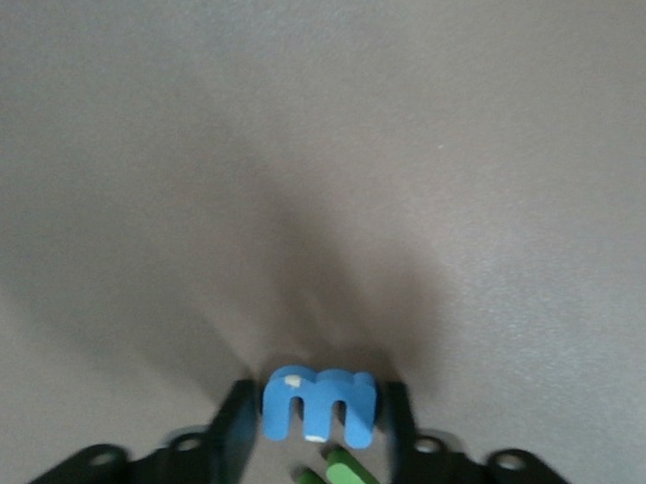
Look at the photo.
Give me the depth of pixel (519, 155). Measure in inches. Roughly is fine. Around 5in.
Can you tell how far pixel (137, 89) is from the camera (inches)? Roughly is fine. Roughly 6in.
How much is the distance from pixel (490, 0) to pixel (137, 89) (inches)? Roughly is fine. 4in or so.
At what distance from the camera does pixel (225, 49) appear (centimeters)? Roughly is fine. About 14cm.
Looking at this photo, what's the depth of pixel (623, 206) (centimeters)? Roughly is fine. Its depth is about 13cm.
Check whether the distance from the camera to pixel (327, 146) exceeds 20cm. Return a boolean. false
